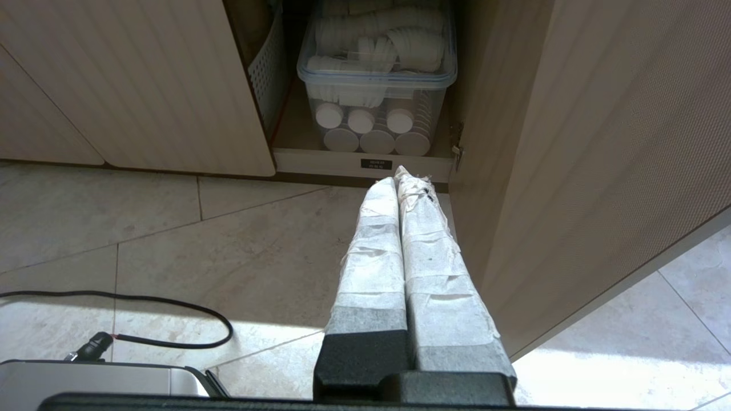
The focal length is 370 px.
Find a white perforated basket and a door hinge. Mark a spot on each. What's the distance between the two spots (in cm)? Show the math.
White perforated basket: at (267, 67), depth ≈ 81.9 cm
Door hinge: at (455, 129), depth ≈ 78.2 cm
Gap in the image plane ≈ 43.4 cm
Depth gap = 81.9 − 78.2 = 3.7 cm
Total distance = √(gap in the image plane² + depth gap²) = √(43.4² + 3.7²) = 43.6 cm
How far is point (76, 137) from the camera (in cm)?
82.3
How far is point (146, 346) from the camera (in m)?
0.709
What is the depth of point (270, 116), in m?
0.892
